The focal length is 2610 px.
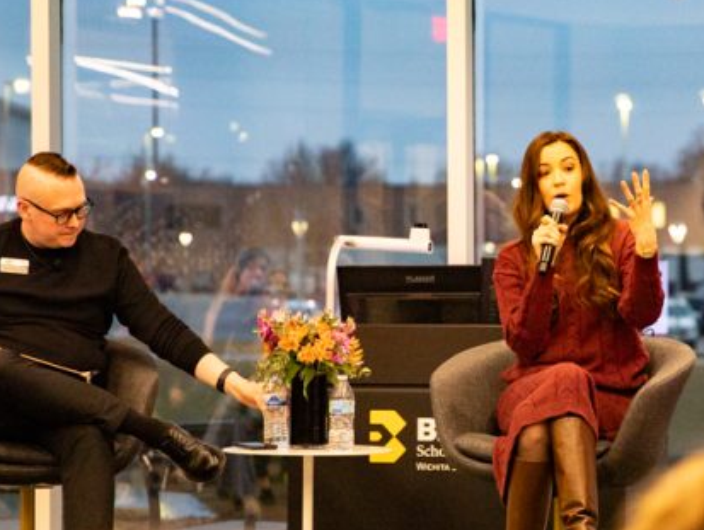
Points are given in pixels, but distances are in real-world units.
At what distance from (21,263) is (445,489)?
164 centimetres

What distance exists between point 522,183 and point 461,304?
3.23ft

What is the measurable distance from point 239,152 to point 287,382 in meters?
2.22

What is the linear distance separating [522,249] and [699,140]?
176 cm

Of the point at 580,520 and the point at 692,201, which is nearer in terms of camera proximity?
the point at 580,520

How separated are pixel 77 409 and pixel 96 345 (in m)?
0.65

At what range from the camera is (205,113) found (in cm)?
938

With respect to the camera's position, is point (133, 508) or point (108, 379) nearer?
point (108, 379)

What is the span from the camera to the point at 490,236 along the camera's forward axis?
30.2ft

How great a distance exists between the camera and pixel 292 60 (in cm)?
935

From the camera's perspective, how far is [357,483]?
8420mm

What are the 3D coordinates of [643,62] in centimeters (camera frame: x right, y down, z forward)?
(101, -70, 904)

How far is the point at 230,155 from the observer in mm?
9366

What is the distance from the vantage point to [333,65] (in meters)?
9.32

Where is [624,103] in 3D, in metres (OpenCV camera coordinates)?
(0.94, -0.56, 9.03)

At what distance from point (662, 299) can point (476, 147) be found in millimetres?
2236

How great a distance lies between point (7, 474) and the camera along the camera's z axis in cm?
713

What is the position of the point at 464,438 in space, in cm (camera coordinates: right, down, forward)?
(31, 48, 720)

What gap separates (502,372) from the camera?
7.52 meters

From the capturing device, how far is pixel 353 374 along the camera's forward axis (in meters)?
7.43

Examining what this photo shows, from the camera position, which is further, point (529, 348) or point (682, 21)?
point (682, 21)
